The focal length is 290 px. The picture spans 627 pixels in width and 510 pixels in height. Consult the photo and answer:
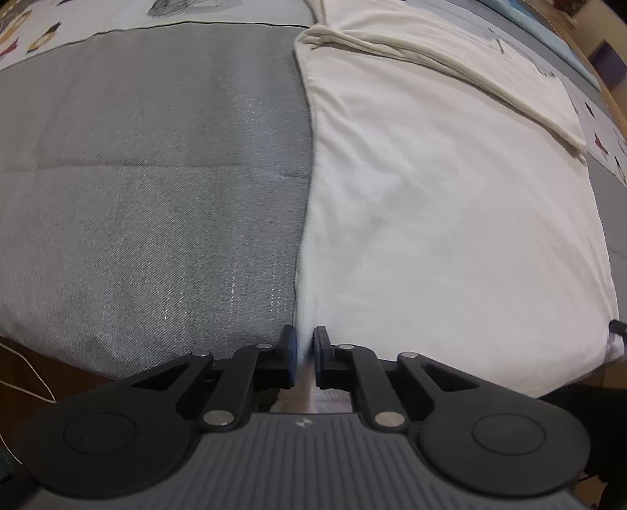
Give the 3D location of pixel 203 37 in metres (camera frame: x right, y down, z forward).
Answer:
(-0.107, -0.235, 0.223)

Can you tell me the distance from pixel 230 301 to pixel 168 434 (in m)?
0.12

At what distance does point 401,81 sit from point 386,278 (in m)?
0.20

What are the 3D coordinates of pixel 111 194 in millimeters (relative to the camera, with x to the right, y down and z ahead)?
(-139, -49, 171)

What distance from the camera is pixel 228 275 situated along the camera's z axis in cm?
17.1

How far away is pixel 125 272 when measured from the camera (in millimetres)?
161

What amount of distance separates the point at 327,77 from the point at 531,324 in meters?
0.28

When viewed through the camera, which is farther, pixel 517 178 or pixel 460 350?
pixel 517 178

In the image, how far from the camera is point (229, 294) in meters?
0.17

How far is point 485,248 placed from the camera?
204 millimetres

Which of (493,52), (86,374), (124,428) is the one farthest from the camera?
(493,52)

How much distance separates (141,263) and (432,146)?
0.24m

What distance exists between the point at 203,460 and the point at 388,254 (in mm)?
168

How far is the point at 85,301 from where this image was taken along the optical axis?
5.95 inches

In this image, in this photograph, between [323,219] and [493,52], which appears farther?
[493,52]

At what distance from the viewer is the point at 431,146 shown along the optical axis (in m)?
0.22

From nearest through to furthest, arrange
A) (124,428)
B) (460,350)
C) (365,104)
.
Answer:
(124,428) < (460,350) < (365,104)

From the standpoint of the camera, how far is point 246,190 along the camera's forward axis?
0.19m

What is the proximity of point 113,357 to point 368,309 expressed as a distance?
16.5cm

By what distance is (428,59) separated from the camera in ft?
0.82

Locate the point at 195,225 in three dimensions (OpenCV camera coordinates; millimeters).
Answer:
(-71, -24, 176)

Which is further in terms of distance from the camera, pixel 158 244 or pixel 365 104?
pixel 365 104

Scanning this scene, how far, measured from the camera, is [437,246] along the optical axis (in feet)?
0.65
